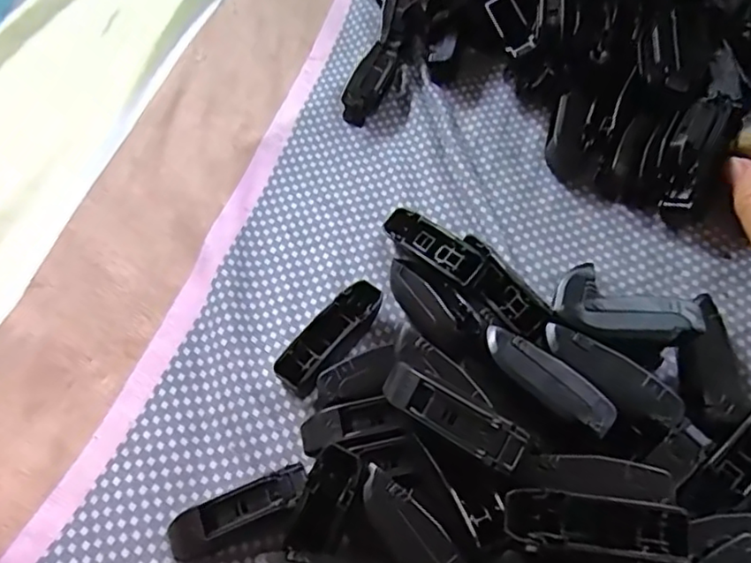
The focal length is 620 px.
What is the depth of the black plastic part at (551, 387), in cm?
22.8
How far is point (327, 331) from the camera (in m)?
0.256
